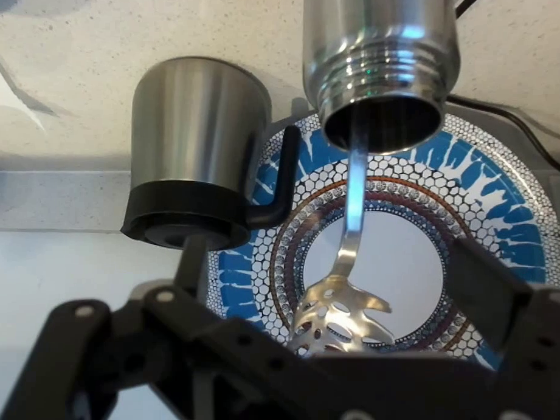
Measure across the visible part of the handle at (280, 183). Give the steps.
True size ≈ 10.2 cm
Edge pixels: (259, 228), (299, 145)
Size in the image = sqrt((299 - 259)^2 + (228 - 145)^2) = 92 px
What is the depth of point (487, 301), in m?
0.133
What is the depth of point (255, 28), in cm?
42.8
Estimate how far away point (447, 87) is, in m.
0.201
